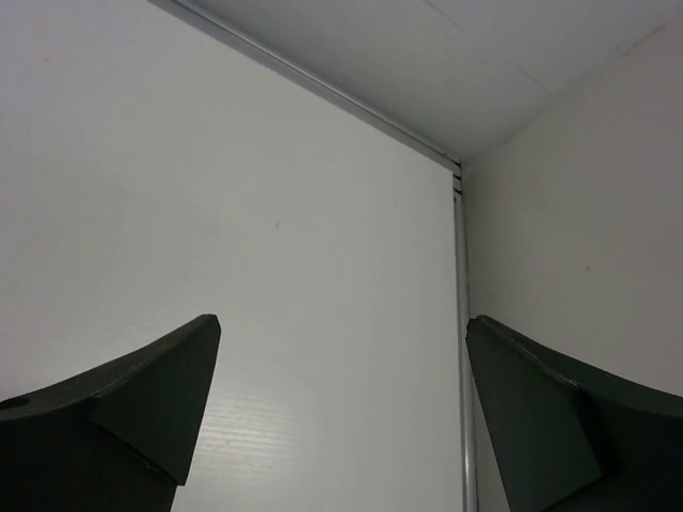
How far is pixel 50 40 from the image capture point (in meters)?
0.39

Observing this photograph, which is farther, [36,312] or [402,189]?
[402,189]

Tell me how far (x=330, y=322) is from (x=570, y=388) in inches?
14.69

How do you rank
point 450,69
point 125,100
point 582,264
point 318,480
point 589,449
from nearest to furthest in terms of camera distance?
point 589,449
point 318,480
point 125,100
point 582,264
point 450,69

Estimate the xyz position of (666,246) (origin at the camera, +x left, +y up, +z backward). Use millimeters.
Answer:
(-341, 15, -446)

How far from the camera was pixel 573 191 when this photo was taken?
1.858 ft

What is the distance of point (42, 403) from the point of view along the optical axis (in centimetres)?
7.2

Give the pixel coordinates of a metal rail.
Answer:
(461,320)

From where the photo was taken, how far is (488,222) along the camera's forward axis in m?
0.69

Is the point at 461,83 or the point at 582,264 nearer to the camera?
the point at 582,264

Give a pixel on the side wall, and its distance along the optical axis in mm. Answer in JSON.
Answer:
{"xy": [576, 213], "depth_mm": 553}

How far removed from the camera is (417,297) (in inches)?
20.90

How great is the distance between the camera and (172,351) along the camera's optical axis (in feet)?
0.35

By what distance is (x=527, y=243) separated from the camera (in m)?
0.61

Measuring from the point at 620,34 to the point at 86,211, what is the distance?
2.145ft

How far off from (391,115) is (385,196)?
19.1cm

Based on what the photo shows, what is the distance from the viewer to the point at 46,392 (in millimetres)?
81

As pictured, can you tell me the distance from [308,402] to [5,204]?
0.990ft

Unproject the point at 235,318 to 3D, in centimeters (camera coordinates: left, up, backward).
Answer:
(10.6, -5.3, -39.2)
